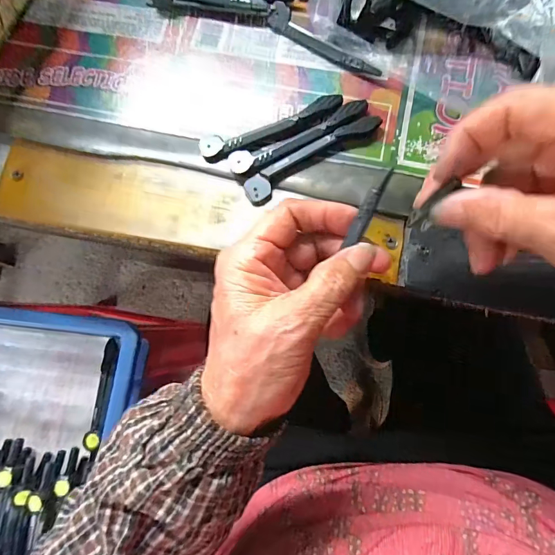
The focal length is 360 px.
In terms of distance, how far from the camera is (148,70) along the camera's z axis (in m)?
0.282

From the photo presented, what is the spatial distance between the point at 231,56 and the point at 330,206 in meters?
0.173

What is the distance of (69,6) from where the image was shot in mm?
304

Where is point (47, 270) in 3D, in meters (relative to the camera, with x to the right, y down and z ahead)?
(-0.583, -0.020, 0.964)

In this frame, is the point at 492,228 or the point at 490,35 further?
the point at 490,35

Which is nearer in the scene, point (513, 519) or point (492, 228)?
point (492, 228)

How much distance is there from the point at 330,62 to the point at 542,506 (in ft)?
1.294

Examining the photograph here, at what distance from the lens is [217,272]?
18.8cm

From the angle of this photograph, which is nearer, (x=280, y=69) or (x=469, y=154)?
(x=469, y=154)

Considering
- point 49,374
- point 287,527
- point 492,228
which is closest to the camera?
point 492,228

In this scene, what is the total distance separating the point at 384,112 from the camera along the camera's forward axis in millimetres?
258

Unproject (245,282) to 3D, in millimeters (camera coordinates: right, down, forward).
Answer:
(-15, 2, 177)

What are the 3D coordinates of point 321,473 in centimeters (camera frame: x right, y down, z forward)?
(4.4, 19.1, 35.8)

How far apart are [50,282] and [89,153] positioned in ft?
2.670

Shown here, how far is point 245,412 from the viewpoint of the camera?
169mm

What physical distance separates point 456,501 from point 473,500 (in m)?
0.015

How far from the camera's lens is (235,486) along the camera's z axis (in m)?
0.189

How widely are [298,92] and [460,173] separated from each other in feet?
0.515

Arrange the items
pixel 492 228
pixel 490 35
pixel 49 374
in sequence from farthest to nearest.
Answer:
pixel 49 374 → pixel 490 35 → pixel 492 228

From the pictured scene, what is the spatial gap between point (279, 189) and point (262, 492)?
29.2 cm

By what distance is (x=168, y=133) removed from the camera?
27.0cm

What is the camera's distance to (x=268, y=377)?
0.167 m

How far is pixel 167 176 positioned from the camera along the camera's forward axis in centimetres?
26.2
